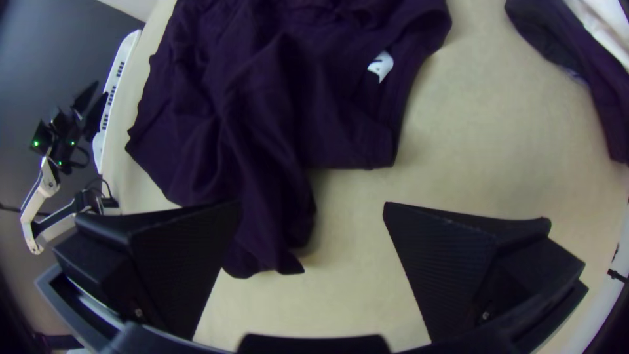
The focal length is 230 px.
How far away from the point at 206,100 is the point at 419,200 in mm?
256

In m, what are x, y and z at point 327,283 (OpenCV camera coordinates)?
(0.011, 0.126, 0.186)

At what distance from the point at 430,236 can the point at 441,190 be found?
0.364 ft

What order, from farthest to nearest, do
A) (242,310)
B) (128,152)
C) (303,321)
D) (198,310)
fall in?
1. (128,152)
2. (242,310)
3. (303,321)
4. (198,310)

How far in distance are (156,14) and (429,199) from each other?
0.845m

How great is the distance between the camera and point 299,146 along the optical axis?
18.5cm

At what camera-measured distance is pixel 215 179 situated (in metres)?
0.201

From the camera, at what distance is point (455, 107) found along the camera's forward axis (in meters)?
0.160

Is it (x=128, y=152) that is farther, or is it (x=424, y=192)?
(x=128, y=152)

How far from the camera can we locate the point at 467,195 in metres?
0.148

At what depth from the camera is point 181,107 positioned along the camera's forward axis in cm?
24.6

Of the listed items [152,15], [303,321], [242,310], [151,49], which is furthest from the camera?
[152,15]

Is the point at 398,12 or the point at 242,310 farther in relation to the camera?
the point at 242,310

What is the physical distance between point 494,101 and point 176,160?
391mm

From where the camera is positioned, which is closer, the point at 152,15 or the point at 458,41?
the point at 458,41

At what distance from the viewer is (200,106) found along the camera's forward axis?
9.84 inches

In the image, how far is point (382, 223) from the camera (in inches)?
6.88

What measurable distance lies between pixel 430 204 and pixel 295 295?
16.0 cm

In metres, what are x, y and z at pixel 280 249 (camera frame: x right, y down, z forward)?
(-0.028, 0.082, 0.172)

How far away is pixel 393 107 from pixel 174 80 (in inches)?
11.25

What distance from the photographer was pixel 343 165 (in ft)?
0.587

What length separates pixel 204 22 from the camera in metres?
0.294

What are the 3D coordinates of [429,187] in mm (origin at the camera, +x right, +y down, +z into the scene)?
(92, 30, 163)
